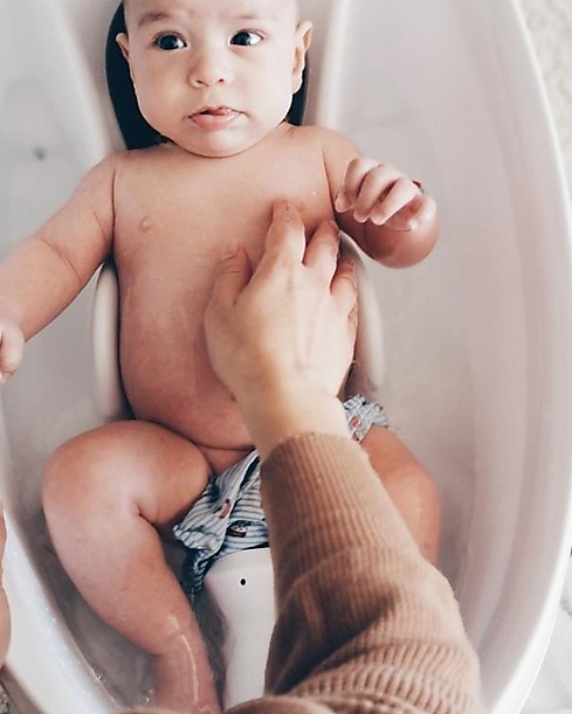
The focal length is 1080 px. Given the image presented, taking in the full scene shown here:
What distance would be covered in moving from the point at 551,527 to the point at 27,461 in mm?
428

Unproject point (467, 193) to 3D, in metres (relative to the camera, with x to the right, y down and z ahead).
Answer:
(0.16, -0.15, 0.96)

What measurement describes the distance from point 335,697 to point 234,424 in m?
0.42

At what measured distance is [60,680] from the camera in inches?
29.6

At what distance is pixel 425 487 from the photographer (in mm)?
856

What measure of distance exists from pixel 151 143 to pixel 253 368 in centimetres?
42

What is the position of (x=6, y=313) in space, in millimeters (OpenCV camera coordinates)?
(-219, -34, 845)

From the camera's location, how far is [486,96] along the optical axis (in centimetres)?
93

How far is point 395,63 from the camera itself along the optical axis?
1032 mm

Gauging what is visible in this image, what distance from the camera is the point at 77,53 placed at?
1033 mm

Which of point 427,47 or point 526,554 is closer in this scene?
point 526,554

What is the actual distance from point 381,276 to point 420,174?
0.11 meters

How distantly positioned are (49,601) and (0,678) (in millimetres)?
88

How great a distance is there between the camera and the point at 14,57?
1026mm

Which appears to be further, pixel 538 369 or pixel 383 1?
pixel 383 1

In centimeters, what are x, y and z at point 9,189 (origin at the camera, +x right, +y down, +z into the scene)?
(-26, -16, 99)

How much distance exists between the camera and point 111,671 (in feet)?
2.73

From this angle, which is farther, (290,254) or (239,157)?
(239,157)

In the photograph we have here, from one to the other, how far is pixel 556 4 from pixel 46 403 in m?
0.80

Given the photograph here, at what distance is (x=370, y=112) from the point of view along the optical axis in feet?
3.43

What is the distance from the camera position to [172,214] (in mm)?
916
